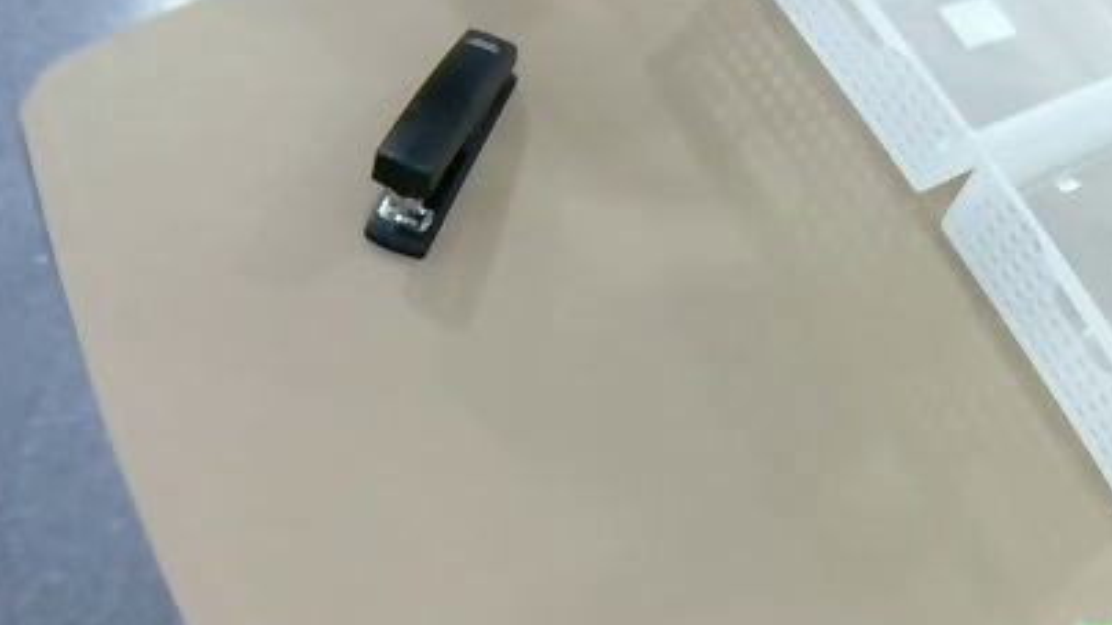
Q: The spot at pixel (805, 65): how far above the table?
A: 0.0 in
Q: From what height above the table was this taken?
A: 17.1 in
